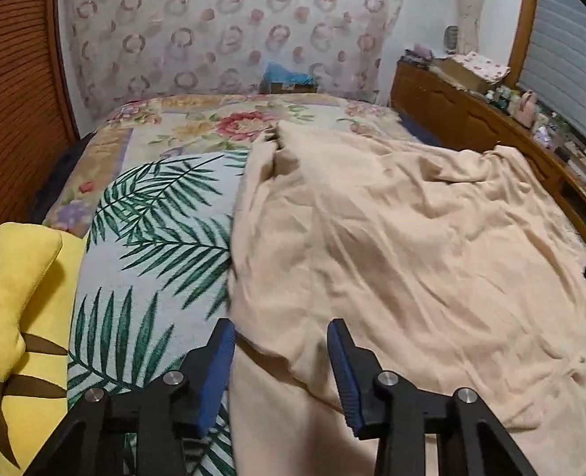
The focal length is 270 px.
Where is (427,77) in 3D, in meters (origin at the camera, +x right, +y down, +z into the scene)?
(0.896, -1.087, 1.444)

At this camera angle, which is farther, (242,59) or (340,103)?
(242,59)

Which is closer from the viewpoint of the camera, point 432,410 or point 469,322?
point 432,410

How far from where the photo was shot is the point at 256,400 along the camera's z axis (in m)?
0.105

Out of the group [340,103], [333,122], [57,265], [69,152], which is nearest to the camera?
[57,265]

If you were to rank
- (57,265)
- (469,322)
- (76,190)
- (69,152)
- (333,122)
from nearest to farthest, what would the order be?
1. (469,322)
2. (57,265)
3. (76,190)
4. (69,152)
5. (333,122)

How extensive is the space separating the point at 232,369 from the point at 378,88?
6.984 feet

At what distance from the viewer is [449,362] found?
0.123 meters

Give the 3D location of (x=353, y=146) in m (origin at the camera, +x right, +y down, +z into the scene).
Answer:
(0.057, -0.086, 0.246)

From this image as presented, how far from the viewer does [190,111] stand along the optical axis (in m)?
0.927

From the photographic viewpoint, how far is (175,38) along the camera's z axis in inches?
47.76

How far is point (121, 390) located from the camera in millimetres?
96

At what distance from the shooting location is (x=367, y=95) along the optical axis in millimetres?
1775

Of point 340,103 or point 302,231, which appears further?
point 340,103

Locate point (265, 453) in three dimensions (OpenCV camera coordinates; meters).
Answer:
(-0.011, 0.089, 0.088)

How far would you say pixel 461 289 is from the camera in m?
0.159

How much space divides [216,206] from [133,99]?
5.829 ft

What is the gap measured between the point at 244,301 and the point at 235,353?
2.7 cm

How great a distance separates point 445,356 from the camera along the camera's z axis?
125 mm

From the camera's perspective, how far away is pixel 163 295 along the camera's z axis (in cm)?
13.5

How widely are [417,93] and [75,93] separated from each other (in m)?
2.282

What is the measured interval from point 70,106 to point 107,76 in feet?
2.860
